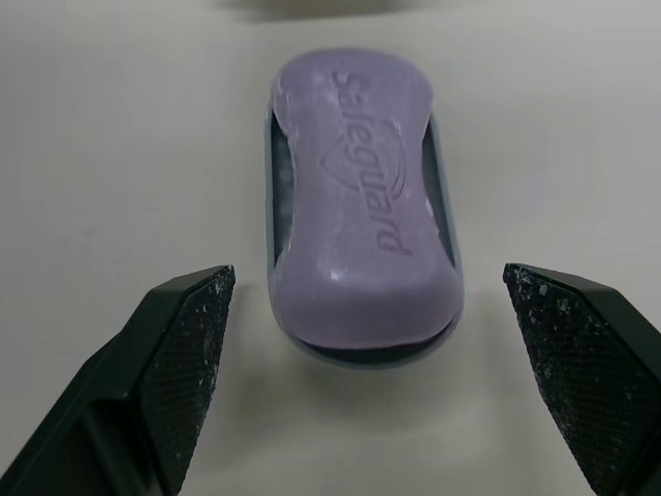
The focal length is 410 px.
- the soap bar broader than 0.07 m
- No
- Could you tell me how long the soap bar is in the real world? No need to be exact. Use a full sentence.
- Tip to tip, the soap bar measures about 0.09 m.
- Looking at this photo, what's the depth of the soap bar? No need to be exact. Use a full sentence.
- The soap bar is at a depth of 0.10 m.
